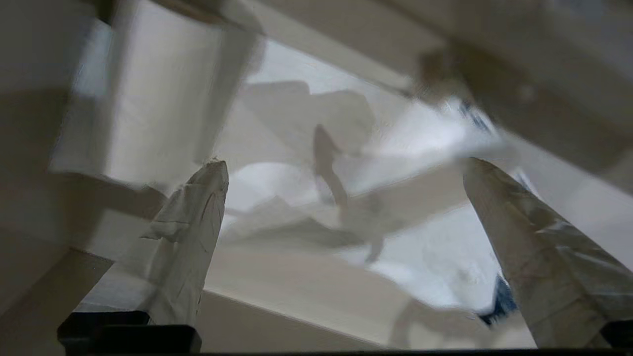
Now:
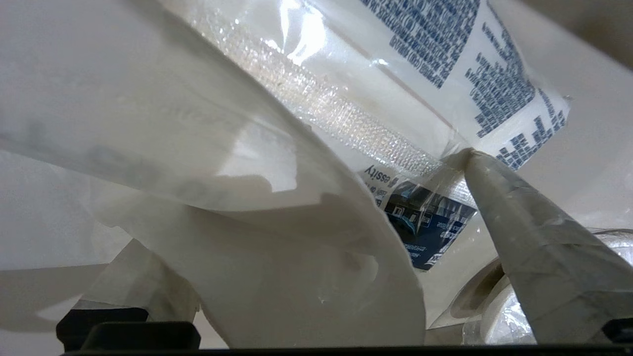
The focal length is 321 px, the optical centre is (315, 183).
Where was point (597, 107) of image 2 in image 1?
out of view
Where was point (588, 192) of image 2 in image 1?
out of view
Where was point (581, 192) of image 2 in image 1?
out of view
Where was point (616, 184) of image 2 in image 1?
out of view
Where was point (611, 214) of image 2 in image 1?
out of view
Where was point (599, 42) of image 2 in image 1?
out of view
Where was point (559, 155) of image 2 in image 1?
out of view
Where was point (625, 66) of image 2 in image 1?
out of view
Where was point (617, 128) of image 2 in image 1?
out of view
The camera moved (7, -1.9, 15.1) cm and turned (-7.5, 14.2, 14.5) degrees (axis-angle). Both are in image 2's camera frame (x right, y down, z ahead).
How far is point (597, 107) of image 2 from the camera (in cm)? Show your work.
Same point in image 1: out of view, so can't triangulate
Estimated depth ~ 18.8 cm
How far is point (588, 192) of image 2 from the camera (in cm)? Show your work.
Same point in image 1: out of view, so can't triangulate
Estimated depth ~ 24.6 cm
